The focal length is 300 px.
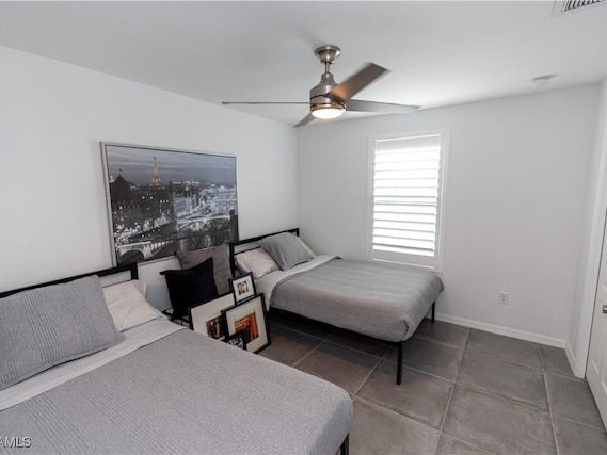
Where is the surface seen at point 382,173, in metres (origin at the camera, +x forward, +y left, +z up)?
(3.63, -0.96, 0.66)

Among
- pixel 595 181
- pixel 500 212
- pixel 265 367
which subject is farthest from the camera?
pixel 500 212

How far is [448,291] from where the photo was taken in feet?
11.2

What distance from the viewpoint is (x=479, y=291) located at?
10.6 ft

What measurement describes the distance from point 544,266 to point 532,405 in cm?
136

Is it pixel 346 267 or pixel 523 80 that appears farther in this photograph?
pixel 346 267

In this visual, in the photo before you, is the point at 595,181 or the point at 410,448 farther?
the point at 595,181

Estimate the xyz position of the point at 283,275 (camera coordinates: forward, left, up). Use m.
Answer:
(3.20, 0.22, -0.52)

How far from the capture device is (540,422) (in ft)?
6.55

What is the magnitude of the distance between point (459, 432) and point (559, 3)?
7.94 feet

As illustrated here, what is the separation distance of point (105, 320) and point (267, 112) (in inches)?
101

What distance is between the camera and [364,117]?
3.63m

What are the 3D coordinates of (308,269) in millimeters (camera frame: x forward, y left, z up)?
(3453, -58, -483)

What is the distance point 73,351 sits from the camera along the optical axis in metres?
1.63

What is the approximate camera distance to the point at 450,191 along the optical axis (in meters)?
3.26

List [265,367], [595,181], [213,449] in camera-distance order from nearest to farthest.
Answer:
[213,449] → [265,367] → [595,181]

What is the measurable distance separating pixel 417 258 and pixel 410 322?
1337 mm

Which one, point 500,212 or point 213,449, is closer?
point 213,449

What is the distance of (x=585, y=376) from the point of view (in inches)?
95.0

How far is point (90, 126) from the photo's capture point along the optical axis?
83.8 inches

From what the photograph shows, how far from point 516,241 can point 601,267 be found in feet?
2.56

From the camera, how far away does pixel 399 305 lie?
2.45 m

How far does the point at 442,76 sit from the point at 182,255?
2639 millimetres
